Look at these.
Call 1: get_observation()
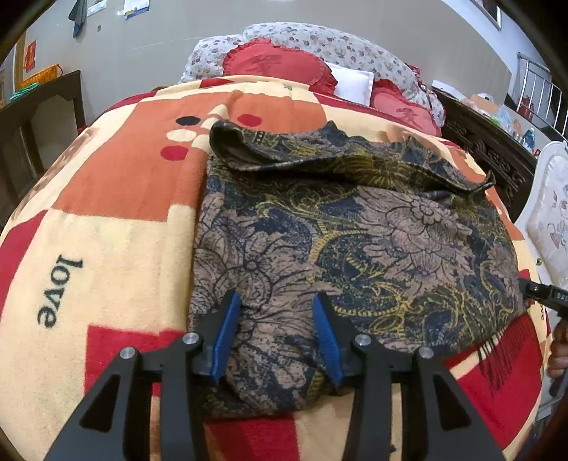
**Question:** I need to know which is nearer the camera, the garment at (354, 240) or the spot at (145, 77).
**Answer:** garment at (354, 240)

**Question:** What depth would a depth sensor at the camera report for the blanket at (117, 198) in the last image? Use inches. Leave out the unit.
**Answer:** 5.6

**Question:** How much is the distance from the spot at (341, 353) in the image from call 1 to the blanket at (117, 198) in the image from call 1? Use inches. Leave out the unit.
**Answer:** 7.3

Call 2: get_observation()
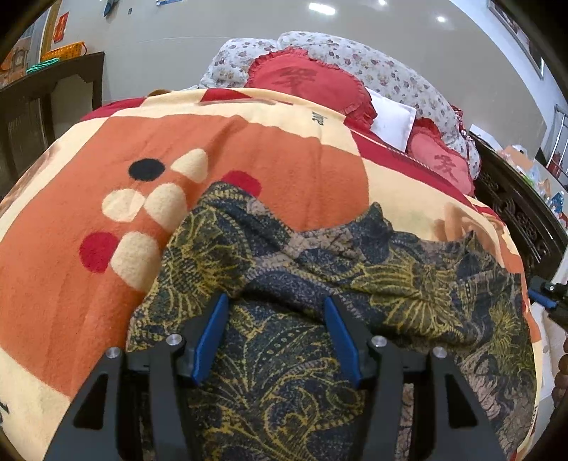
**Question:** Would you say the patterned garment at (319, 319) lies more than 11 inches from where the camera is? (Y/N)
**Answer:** N

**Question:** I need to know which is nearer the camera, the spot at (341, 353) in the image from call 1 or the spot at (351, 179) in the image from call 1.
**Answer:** spot at (341, 353) in the image from call 1

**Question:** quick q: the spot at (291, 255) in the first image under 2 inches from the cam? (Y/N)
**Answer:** N

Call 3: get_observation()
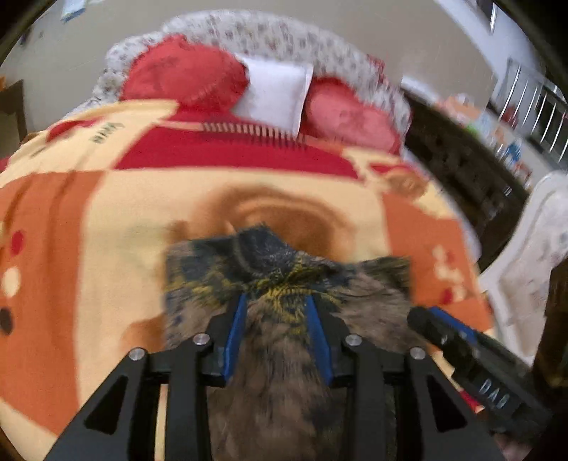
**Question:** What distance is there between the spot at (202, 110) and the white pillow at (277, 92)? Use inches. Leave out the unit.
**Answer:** 12.7

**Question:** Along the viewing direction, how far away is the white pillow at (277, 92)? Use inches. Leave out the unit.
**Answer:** 20.8

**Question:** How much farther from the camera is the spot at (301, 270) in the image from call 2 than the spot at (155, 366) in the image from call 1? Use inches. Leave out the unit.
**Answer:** 2.0

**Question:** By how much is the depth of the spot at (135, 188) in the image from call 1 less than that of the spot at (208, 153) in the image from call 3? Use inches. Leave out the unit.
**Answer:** 2.4

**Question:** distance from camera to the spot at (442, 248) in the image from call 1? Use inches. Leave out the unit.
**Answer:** 6.0

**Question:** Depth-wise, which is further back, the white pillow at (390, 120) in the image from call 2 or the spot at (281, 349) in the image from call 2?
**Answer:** white pillow at (390, 120) in the image from call 2

